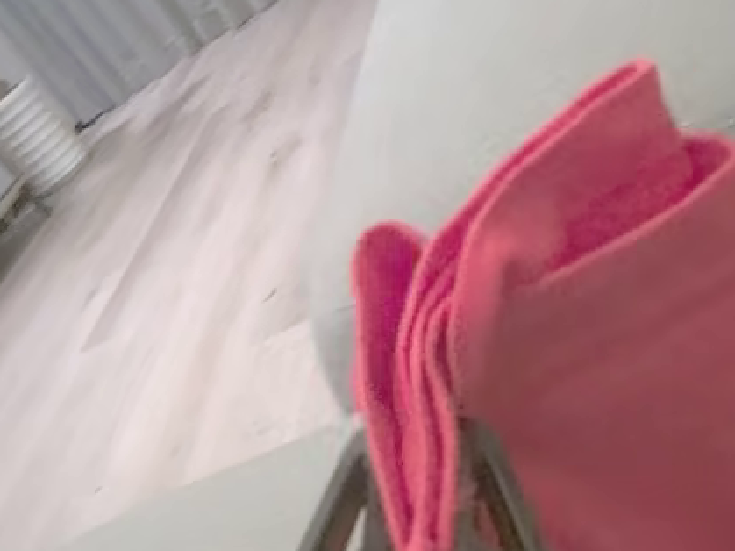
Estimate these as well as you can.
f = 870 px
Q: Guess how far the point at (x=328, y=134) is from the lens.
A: 6.9 ft
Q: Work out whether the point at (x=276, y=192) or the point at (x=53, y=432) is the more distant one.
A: the point at (x=276, y=192)
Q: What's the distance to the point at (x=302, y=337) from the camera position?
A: 4.6 ft
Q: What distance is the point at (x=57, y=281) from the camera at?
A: 8.3 ft
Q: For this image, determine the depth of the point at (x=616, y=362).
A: 0.4 ft
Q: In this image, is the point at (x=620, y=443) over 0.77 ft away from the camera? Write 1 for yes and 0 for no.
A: 0
